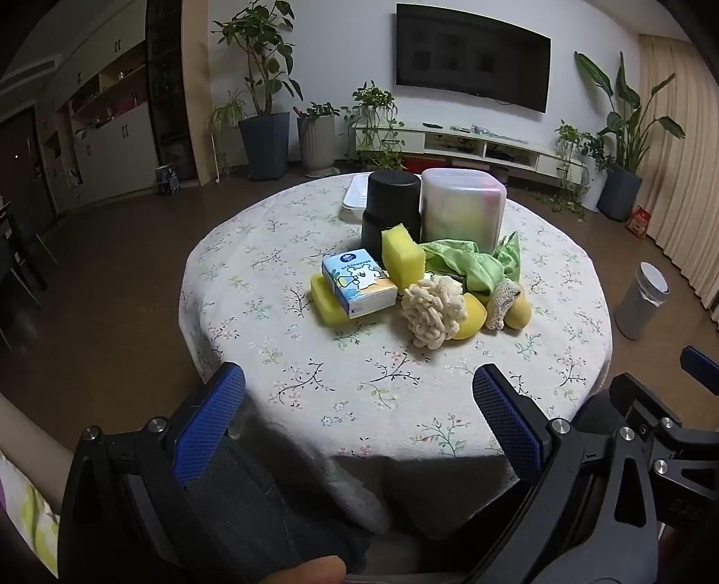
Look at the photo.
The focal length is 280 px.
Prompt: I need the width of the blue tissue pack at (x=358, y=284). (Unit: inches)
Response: 2.2 in.

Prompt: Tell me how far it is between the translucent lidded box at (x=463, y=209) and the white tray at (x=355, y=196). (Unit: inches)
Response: 9.9 in.

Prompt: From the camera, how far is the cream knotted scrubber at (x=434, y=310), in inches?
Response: 9.4 in.

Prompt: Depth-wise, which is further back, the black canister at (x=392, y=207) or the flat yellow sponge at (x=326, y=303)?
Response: The black canister.

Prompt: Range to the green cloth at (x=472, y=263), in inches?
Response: 11.8 in.

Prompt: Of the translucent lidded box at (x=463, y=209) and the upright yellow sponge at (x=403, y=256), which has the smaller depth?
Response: The upright yellow sponge.

